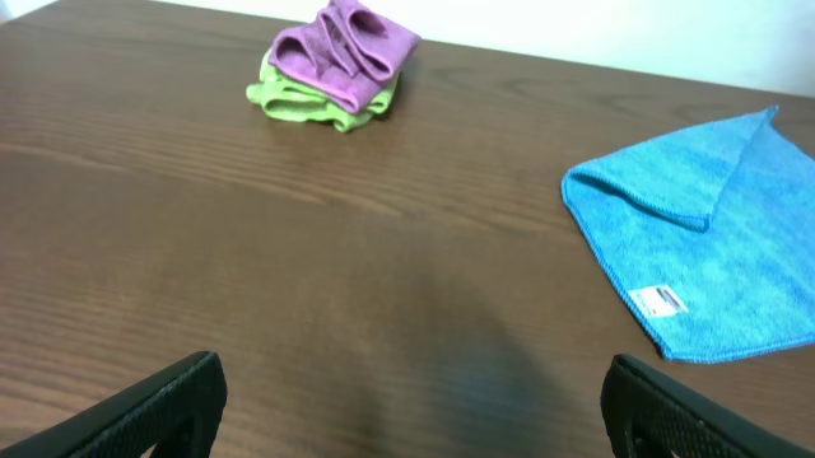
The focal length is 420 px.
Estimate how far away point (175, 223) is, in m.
0.29
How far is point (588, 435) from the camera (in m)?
0.22
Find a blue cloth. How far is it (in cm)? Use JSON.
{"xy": [692, 204], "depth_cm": 33.9}
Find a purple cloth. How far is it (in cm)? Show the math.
Position in the image: (344, 52)
Endpoints: (301, 25), (391, 78)
Apparent size = √((391 − 301)² + (78 − 25)²) = 104 px
Actual size ≈ 8.7 cm
Distance = focal length × actual size ÷ apparent size = 420 × 8.7 ÷ 104 = 35.1 cm
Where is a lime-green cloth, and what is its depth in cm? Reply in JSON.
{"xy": [293, 102], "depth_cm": 37.7}
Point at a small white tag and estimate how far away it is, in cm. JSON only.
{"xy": [657, 300], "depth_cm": 28.2}
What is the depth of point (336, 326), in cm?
25.0
